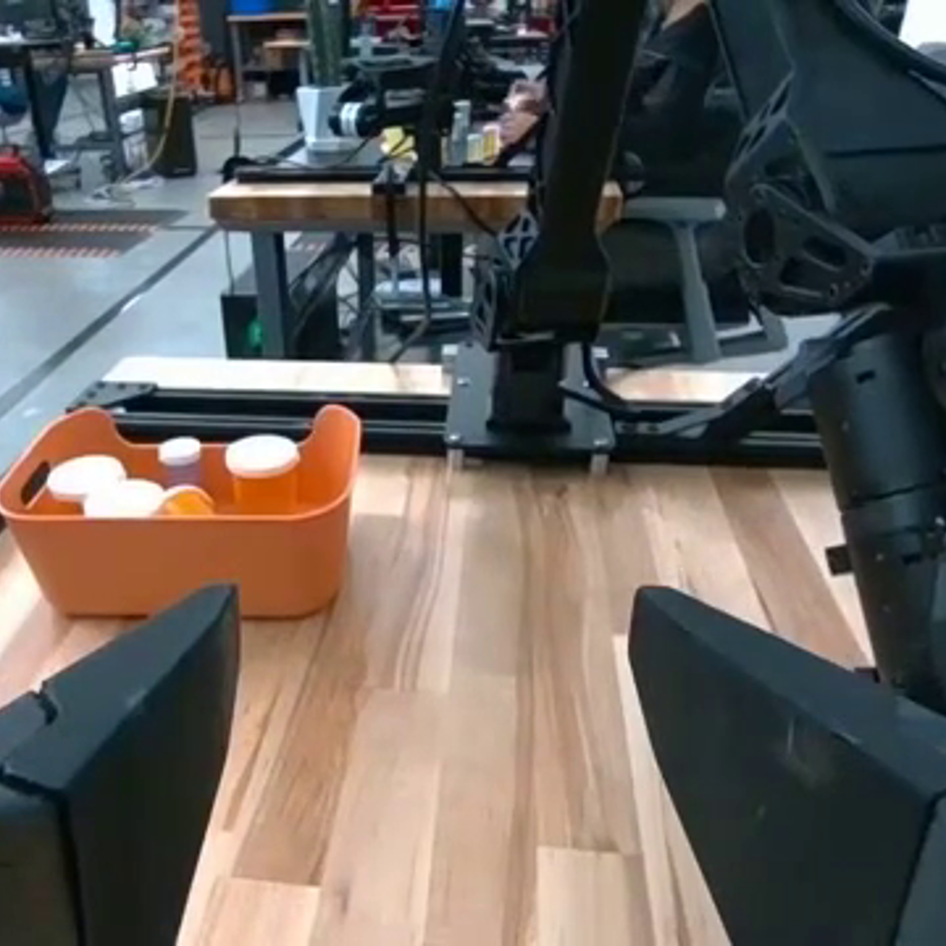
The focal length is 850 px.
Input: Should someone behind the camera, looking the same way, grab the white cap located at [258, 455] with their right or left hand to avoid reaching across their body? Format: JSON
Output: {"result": "left"}
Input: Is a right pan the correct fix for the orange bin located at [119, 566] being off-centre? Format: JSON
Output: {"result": "no"}
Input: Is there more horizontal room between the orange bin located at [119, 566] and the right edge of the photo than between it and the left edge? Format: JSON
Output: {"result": "yes"}
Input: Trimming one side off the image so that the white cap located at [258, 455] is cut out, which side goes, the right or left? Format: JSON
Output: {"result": "left"}
